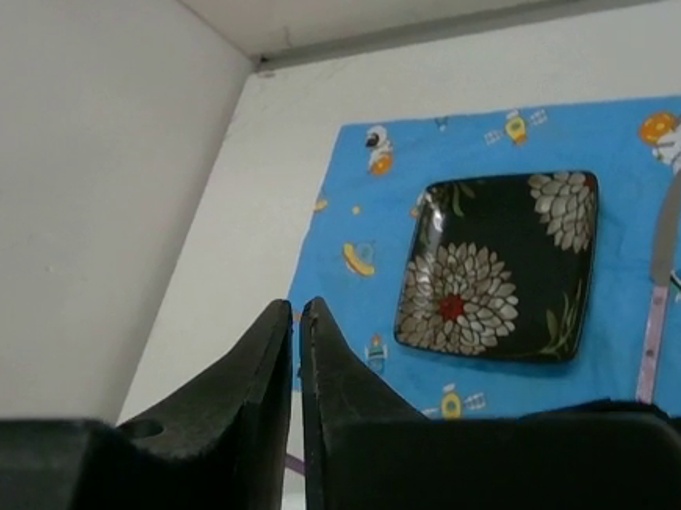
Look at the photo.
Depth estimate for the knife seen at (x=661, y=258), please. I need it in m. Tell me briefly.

I'd estimate 0.543m.

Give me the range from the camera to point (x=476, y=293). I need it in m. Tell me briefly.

Depth: 0.628m.

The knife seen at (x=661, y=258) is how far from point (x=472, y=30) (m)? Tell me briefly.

Roughly 0.390m in a straight line.

